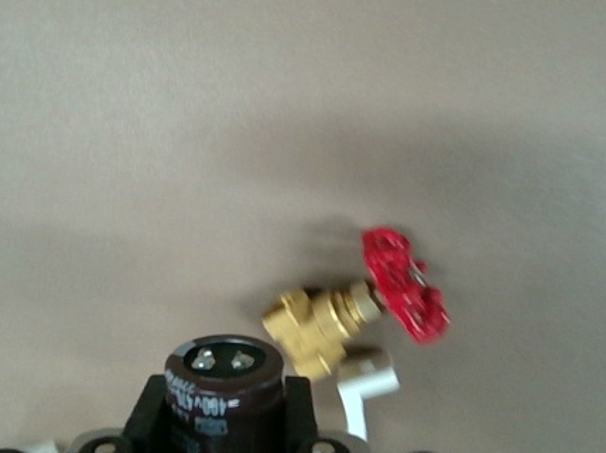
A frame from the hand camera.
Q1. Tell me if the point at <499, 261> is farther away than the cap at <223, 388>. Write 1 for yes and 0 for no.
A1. 1

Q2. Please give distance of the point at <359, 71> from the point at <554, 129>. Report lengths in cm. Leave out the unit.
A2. 8.9

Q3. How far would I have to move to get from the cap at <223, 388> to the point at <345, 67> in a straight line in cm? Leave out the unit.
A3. 16.3

